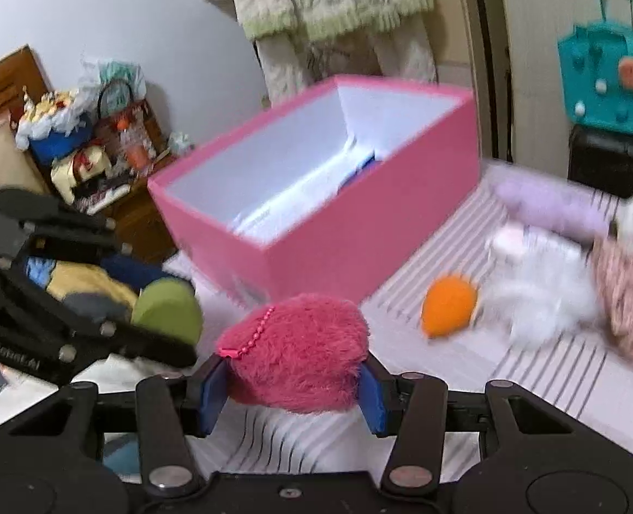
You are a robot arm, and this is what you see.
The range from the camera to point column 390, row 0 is ninety-seven centimetres.
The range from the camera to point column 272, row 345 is thirteen centimetres.
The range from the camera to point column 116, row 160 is one hundred twelve centimetres.
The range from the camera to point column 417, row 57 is one hundred sixteen centimetres.
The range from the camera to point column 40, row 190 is one hundred two centimetres.
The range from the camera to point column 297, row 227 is twenty-six centimetres.
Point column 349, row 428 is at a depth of twenty-six centimetres.
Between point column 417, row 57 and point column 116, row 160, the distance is one hundred centimetres.
